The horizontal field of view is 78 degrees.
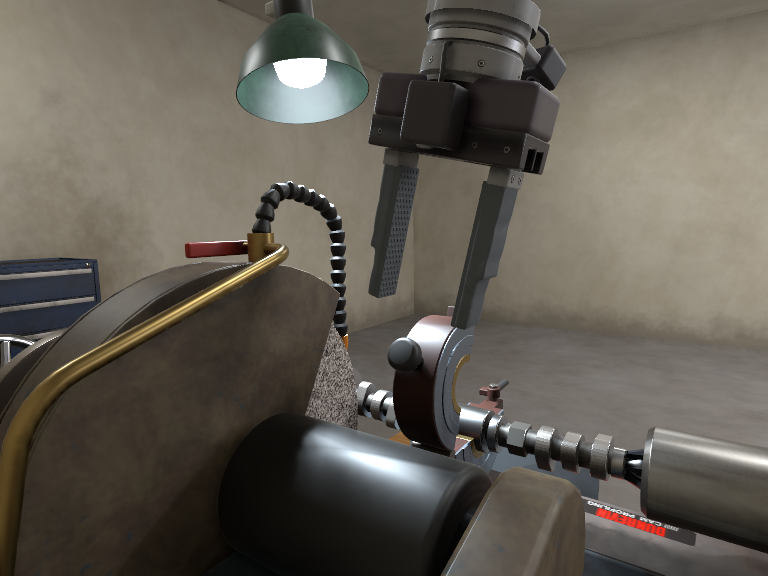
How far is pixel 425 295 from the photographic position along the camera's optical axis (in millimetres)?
5973

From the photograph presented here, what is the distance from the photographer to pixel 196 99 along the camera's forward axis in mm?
3414

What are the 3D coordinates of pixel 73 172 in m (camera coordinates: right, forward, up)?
(-1.833, 2.792, 0.682)

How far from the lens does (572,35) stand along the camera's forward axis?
4.277 meters

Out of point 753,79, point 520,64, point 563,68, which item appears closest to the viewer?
point 520,64

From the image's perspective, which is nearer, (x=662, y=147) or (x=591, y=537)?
(x=591, y=537)

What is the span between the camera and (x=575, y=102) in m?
4.722

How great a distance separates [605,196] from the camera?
466.4 cm

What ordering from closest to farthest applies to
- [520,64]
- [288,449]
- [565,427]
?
[520,64], [288,449], [565,427]

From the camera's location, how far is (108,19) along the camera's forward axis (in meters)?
2.900

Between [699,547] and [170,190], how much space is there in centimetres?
350.6

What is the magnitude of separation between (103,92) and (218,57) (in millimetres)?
959

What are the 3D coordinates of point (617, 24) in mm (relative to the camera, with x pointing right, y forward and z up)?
(2003, 4058, 2260)

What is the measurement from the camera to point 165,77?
3.216m

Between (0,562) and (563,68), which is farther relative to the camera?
(563,68)

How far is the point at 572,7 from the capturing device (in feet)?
12.217

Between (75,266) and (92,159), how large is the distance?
0.837 metres

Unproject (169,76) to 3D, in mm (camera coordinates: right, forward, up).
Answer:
(-1469, 3239, 1448)

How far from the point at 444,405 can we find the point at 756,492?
20.8 centimetres

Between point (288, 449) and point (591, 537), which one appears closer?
point (288, 449)

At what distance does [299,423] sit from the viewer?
0.340 m

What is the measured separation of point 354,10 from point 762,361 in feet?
13.955

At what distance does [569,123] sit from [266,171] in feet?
9.998
